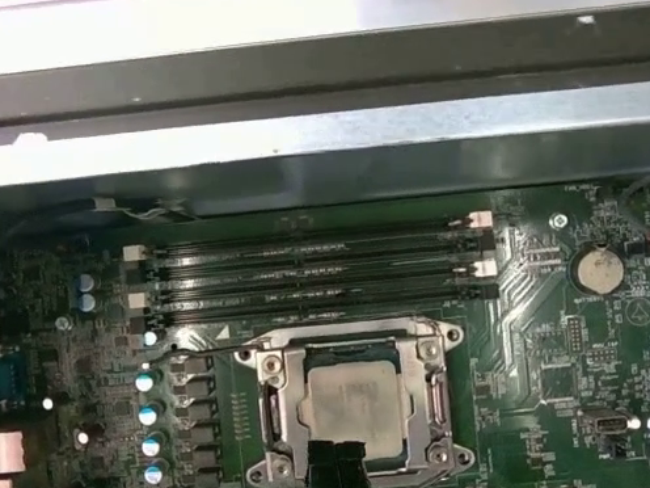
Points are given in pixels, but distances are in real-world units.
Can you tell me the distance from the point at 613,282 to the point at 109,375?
229 millimetres

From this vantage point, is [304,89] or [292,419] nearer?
[304,89]

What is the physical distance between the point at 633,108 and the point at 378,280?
0.500 ft

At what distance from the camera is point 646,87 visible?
0.089 meters

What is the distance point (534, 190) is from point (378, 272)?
0.260ft

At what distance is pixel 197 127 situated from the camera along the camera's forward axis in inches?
3.41

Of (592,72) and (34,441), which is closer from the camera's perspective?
(592,72)

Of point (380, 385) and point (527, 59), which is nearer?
point (527, 59)

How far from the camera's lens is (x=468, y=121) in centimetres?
8.8

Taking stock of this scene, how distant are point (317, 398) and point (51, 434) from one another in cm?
12.2

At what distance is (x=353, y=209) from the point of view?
0.233 meters

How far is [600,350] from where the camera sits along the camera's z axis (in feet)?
0.776

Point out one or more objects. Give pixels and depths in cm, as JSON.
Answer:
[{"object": "coin battery", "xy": [599, 268], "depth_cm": 23.2}]

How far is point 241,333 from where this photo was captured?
0.233 meters

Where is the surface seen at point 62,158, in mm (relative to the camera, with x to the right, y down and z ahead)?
(-45, -15, 87)

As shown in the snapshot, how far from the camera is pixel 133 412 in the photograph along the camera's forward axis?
23.1 centimetres

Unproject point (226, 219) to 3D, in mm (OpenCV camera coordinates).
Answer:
(-44, -11, 232)

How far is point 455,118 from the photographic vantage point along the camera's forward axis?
8.8cm
